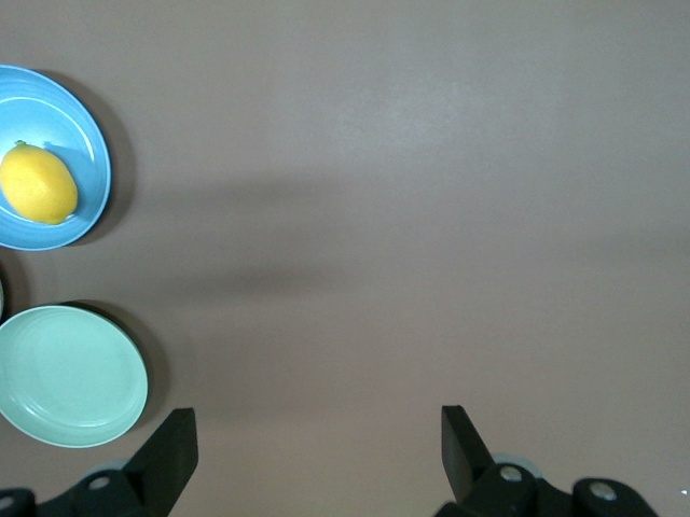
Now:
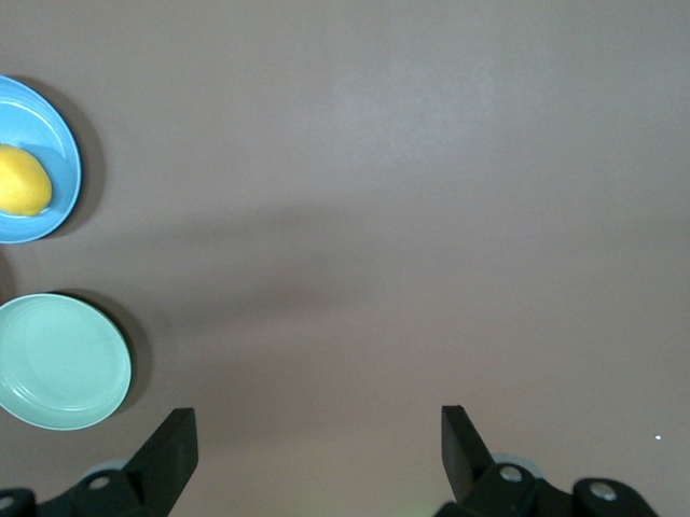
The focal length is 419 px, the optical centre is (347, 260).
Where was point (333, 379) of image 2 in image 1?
[360, 409]
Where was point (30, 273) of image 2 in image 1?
[46, 282]
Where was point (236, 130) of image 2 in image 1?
[280, 144]
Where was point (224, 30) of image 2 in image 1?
[276, 36]
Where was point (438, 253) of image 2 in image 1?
[482, 287]
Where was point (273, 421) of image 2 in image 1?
[293, 448]
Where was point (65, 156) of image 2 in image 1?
[93, 161]
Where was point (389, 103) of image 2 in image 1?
[446, 127]
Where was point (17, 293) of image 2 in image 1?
[31, 303]
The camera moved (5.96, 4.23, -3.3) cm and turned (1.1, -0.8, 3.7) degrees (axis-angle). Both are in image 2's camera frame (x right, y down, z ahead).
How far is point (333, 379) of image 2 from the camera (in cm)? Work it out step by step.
Same point in image 1: (360, 409)
Lens distortion: small
Without the rotation = (360, 409) rotated by (-1.1, 0.8, -3.7) degrees = (376, 417)
Disparity in x = 376 - 333 = 43 px
Pixels from centre = 376 - 347 = 29 px
Depth = (focal length · move right - pixels from centre · move ahead) / disparity = (419 · 5.96 - 29 · (-3.3)) / 43 = (2497.24 - (-95.7)) / 43 = 2592.94 / 43 = 60.3 cm
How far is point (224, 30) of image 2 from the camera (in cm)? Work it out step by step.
Same point in image 1: (276, 36)
Lens distortion: small
Without the rotation = (276, 36) rotated by (-1.1, 0.8, -3.7) degrees = (269, 52)
Disparity in x = 269 - 224 = 45 px
Pixels from centre = 269 - 347 = -78 px
Depth = (focal length · move right - pixels from centre · move ahead) / disparity = (419 · 5.96 - (-78) · (-3.3)) / 45 = (2497.24 - 257.4) / 45 = 2239.84 / 45 = 49.8 cm
